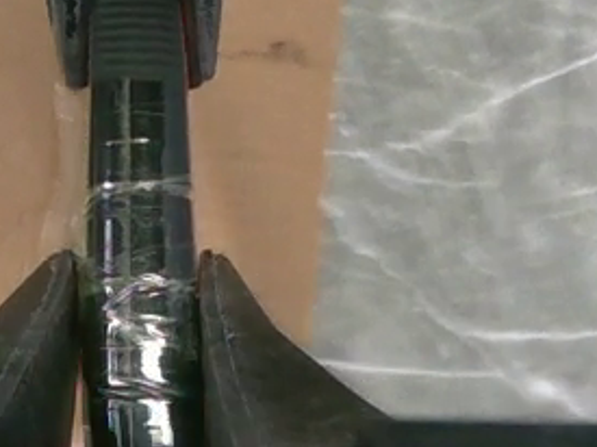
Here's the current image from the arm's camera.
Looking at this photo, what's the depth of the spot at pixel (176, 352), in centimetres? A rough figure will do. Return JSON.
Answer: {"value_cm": 12}
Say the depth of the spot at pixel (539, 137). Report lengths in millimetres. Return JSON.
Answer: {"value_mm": 478}
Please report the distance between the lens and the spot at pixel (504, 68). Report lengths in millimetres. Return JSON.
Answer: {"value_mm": 476}
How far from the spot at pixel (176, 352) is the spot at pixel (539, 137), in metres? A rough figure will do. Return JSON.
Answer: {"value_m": 0.39}
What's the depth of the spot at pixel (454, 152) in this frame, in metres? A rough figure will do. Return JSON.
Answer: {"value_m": 0.46}
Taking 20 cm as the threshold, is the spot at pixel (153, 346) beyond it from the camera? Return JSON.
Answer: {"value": false}
